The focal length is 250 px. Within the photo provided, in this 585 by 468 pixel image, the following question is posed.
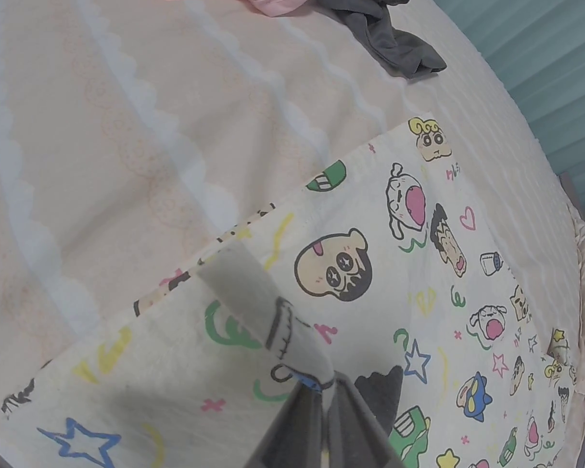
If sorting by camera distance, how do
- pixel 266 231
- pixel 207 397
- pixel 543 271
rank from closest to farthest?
1. pixel 207 397
2. pixel 266 231
3. pixel 543 271

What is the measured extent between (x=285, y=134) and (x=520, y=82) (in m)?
1.429

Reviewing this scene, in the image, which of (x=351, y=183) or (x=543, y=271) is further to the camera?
(x=543, y=271)

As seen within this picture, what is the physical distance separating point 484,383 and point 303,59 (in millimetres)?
311

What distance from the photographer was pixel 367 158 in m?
0.162

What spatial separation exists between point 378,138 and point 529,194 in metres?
0.428

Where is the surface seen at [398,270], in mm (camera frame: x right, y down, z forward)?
(63, 22, 140)

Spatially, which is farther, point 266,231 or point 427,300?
point 427,300

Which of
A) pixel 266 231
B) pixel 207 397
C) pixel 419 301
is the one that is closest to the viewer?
pixel 207 397

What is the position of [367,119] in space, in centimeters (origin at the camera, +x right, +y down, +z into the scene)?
(5.8, -9.2, 18.2)

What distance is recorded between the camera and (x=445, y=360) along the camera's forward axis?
14.0 centimetres

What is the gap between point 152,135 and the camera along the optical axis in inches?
4.54

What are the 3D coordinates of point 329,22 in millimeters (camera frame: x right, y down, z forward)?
(34, -233, 224)

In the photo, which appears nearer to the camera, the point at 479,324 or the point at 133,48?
the point at 133,48

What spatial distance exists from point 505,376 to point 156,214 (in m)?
0.311

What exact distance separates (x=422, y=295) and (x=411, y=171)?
9.2cm

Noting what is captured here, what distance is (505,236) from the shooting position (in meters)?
0.240

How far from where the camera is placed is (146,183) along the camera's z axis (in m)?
0.108

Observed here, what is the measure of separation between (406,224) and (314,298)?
8.4cm

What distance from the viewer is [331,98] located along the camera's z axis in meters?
0.174

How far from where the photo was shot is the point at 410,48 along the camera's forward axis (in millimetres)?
223

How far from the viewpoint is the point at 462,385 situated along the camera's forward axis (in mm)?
140

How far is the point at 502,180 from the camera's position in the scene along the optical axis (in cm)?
28.9
